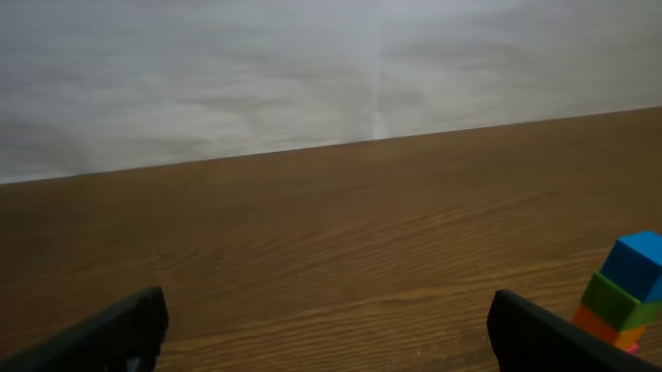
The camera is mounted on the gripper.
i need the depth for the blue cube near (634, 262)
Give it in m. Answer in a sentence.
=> Looking through the camera, the blue cube near (634, 262) is about 0.201 m away.
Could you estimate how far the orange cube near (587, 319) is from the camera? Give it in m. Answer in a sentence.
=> The depth at the orange cube near (587, 319) is 0.231 m.
